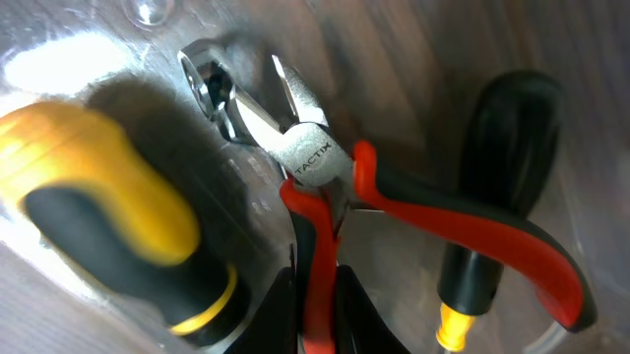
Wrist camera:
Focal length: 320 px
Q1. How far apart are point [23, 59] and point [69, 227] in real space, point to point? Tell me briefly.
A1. Close to 0.050 m.

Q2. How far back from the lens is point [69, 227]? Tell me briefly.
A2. 0.068 m.

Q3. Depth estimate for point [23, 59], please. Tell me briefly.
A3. About 0.083 m from the camera.

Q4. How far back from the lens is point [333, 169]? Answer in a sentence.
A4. I'd say 0.081 m.

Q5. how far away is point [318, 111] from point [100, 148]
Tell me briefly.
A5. Somewhere around 0.049 m.

